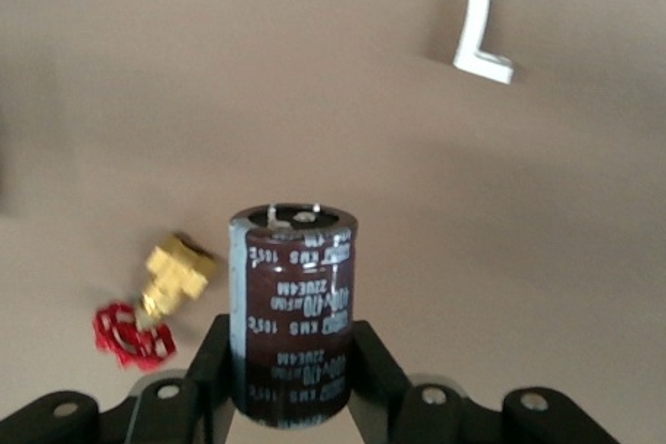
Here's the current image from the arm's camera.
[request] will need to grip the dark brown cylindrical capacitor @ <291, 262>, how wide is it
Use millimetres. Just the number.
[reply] 27
